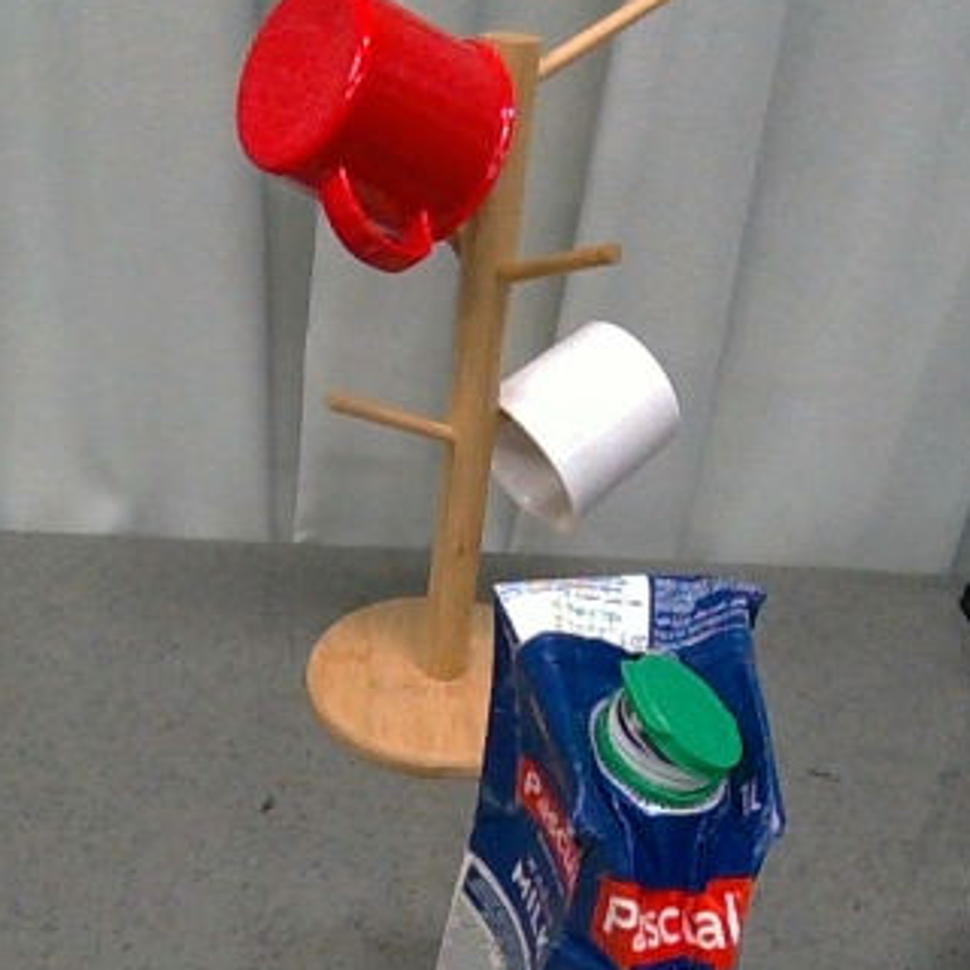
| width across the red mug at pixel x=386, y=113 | 9cm |
